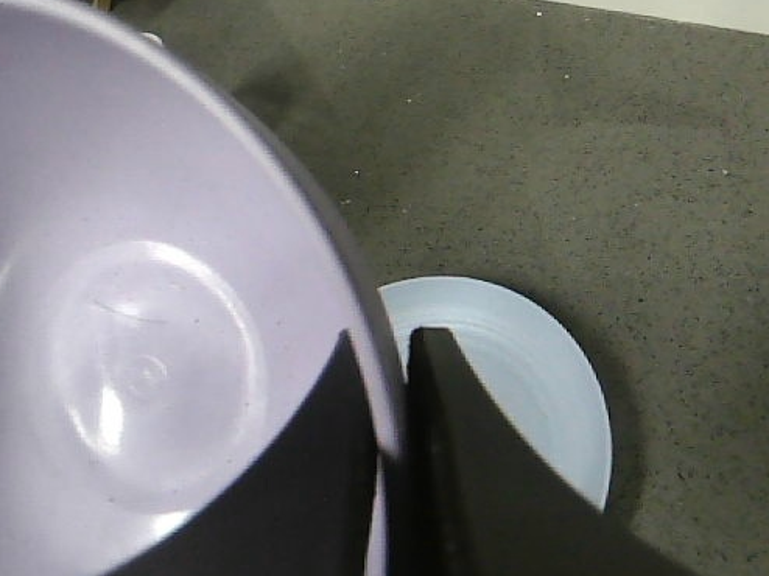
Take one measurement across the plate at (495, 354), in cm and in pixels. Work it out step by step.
Actual size ≈ 16.8 cm
Endpoints: (395, 282), (611, 438)
Size in pixels = √((611 - 395)² + (438 - 282)²) = 266 px
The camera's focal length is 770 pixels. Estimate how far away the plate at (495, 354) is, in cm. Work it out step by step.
Distance = focal length · actual size / size in pixels = 770 · 16.8 / 266 = 48.6 cm
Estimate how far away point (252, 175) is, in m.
0.127
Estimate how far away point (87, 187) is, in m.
0.144
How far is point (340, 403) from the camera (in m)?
0.091
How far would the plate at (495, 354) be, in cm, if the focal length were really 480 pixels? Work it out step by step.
Distance = focal length · actual size / size in pixels = 480 · 16.8 / 266 = 30.3 cm
